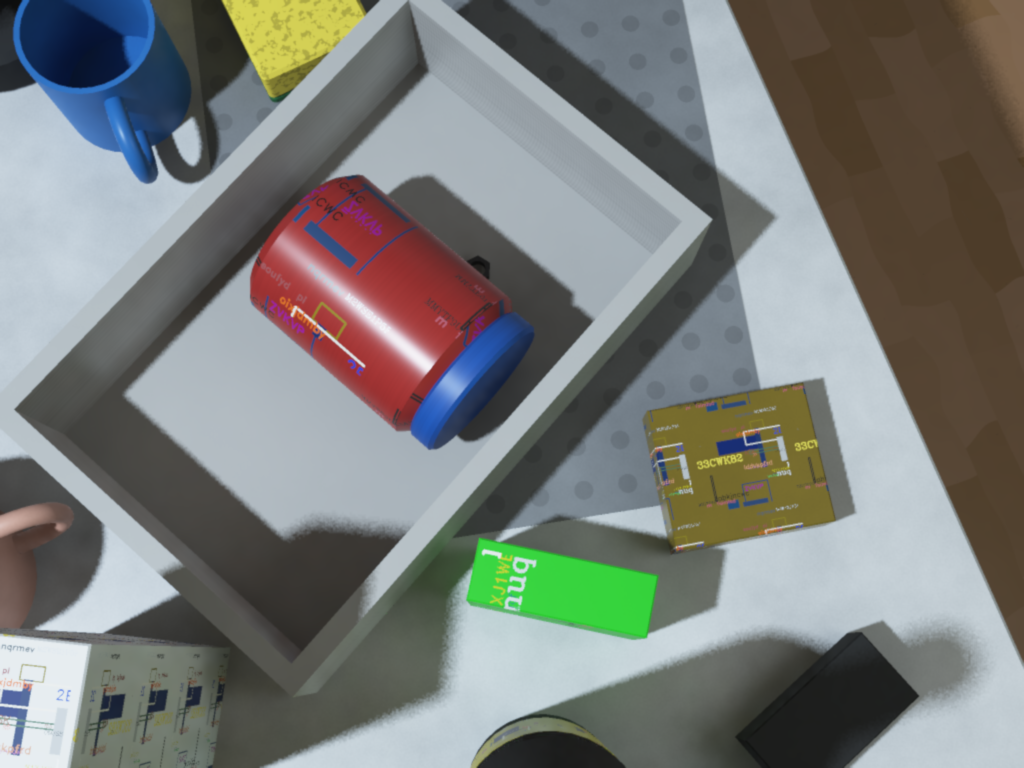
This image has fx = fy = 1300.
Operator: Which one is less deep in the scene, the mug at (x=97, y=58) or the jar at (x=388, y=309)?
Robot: the jar
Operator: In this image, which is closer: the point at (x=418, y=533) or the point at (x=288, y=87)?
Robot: the point at (x=418, y=533)
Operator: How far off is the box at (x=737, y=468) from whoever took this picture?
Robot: about 65.9 centimetres
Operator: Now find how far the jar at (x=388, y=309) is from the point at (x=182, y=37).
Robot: about 24.1 centimetres
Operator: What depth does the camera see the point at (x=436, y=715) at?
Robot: about 66.1 centimetres
